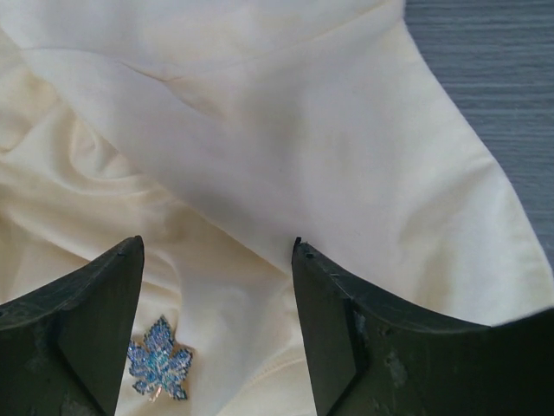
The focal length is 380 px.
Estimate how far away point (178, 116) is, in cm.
15.2
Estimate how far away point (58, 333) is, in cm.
7.6
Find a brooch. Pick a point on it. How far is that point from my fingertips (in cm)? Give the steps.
Where the fingertips would meet: pixel (215, 251), depth ≈ 14.9 cm
Brooch: pixel (159, 370), depth ≈ 20.0 cm
Ahead = object depth - fingertip depth = 20.0 - 14.9 = 5.1 cm
Right of the fingertips ≈ -3.1 cm
Down from the fingertips ≈ 6.9 cm
Distance = √(ahead² + right² + down²) = √(5.1² + (-3.1)² + 6.9²) = 9.1 cm
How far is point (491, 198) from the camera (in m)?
0.172
